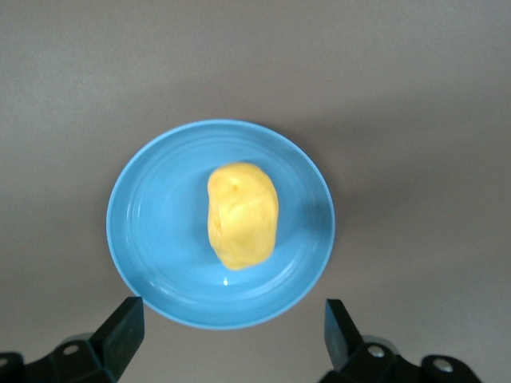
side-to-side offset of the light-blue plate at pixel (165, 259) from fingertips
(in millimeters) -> 75 millimeters left
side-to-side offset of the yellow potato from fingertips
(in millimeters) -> 1 millimeter right
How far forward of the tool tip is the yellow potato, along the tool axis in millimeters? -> roughly 79 millimeters
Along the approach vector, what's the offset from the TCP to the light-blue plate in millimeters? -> roughly 129 millimeters
